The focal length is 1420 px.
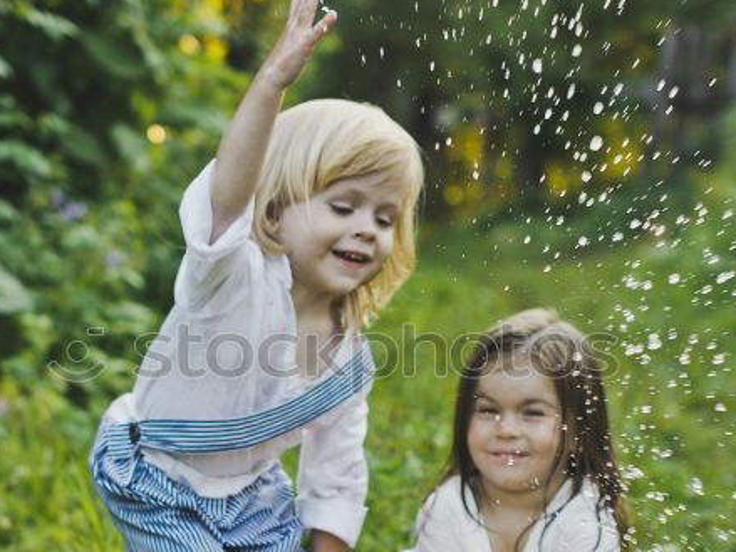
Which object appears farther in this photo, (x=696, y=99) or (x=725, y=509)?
(x=696, y=99)

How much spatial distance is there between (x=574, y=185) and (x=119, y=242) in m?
13.6

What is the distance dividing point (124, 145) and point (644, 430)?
2.00 meters

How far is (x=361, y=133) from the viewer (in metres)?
2.38

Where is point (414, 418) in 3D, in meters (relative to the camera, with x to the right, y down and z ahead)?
(0.13, 0.39, 3.88)

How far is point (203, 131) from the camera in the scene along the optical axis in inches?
207

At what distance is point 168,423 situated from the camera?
244 cm

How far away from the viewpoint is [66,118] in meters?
4.95

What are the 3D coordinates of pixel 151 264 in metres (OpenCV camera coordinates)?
(-0.78, -0.04, 5.11)

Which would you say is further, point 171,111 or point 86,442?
point 171,111

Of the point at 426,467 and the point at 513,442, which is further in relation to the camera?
the point at 426,467

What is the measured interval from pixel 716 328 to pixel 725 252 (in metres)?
0.48

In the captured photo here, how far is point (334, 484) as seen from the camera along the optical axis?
2.57 metres

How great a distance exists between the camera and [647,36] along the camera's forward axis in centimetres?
1687

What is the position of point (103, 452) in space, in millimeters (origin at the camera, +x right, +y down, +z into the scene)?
(-474, 315, 2510)

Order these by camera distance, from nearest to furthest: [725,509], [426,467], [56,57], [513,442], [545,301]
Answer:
1. [513,442]
2. [426,467]
3. [725,509]
4. [56,57]
5. [545,301]

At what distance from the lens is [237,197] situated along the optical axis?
219 centimetres

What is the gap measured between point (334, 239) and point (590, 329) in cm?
85

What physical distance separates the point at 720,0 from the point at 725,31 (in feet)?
8.73

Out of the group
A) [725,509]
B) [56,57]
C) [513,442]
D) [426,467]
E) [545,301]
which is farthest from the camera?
[545,301]

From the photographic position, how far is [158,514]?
2421 mm

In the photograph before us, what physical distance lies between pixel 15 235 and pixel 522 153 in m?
13.6

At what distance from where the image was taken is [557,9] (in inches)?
637
